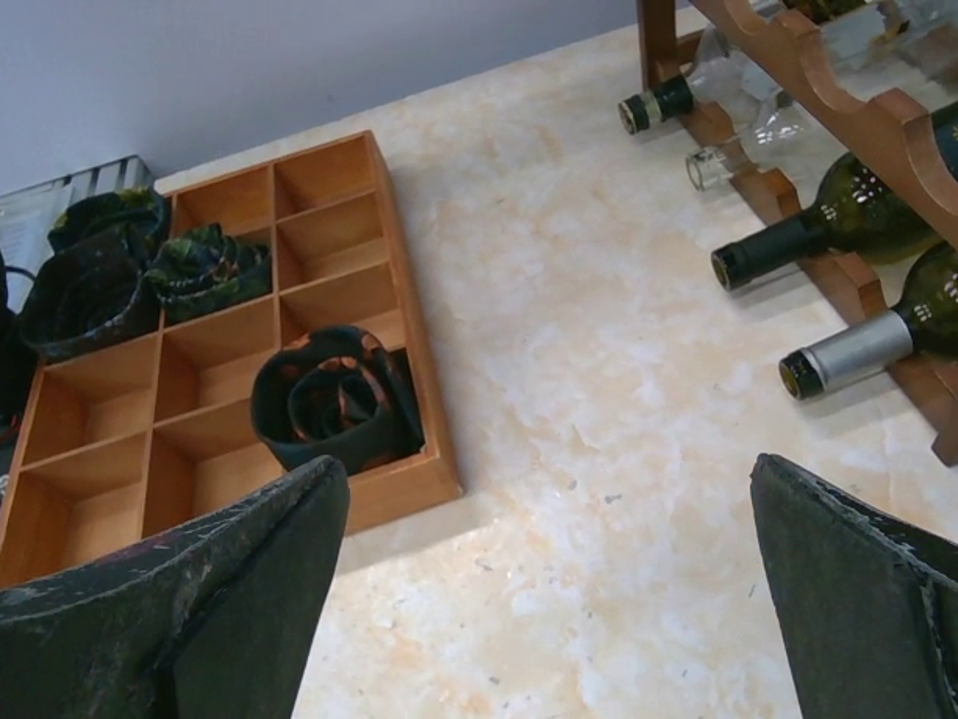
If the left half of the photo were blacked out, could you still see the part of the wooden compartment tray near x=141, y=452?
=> no
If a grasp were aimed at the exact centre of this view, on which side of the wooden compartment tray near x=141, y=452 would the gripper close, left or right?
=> right
